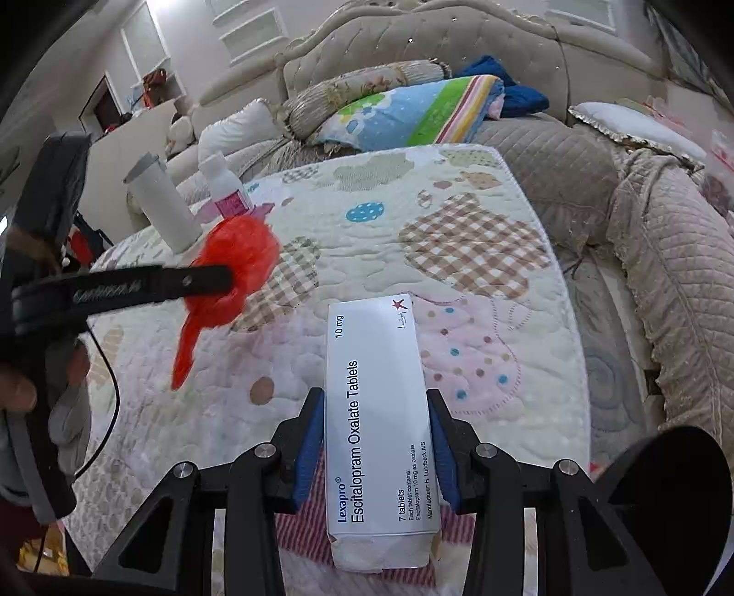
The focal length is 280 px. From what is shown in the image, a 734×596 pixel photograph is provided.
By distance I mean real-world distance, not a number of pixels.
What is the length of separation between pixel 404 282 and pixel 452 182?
0.17 metres

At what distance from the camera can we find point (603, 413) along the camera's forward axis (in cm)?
49.3

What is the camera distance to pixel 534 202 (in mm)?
752

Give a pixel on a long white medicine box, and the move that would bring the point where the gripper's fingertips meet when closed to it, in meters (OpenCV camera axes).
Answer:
[378,421], offset (0.002, 0.000, -0.025)

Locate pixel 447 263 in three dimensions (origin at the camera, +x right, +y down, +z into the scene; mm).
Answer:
(60, -48, 207)

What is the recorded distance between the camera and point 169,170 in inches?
51.72

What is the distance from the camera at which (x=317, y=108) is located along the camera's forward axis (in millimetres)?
740

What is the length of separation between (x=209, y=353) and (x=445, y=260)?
209 millimetres

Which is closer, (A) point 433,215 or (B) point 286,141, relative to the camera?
(A) point 433,215

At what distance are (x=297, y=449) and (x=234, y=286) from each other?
0.13m

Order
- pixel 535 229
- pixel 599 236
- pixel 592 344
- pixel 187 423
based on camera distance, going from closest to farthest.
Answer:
pixel 187 423 → pixel 535 229 → pixel 592 344 → pixel 599 236

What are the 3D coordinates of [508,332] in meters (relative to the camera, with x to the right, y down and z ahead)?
(0.086, 0.004, 0.162)

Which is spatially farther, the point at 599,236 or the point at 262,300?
the point at 599,236

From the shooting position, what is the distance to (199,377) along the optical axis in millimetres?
201

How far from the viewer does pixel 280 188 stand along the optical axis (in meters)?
0.40

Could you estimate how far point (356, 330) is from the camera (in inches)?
5.08

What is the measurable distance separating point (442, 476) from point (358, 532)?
0.04 metres

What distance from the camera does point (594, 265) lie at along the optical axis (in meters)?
0.75
